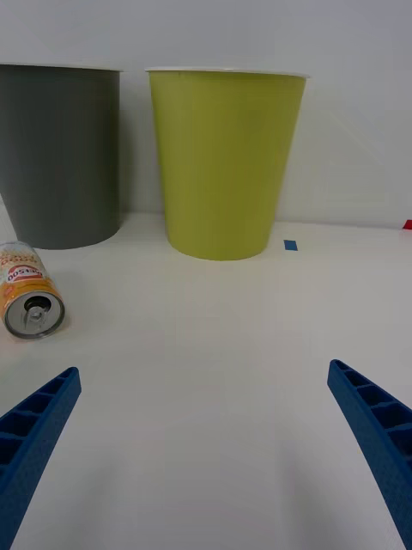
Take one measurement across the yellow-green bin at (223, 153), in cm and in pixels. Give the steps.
Physical span ~ 22.6 cm
Opposite edges: (218, 260), (226, 70)
Apparent span = sqrt((226 - 218)**2 + (260 - 70)**2) = 190 px
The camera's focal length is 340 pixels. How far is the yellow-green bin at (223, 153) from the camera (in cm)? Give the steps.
Depth = focal length * physical span / apparent span = 340 * 22.6 / 190 = 40.4 cm
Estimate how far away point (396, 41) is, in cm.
47.1
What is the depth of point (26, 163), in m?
0.412
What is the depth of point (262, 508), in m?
0.195
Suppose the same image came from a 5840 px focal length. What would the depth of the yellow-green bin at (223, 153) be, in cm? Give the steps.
Depth = focal length * physical span / apparent span = 5840 * 22.6 / 190 = 694.7 cm
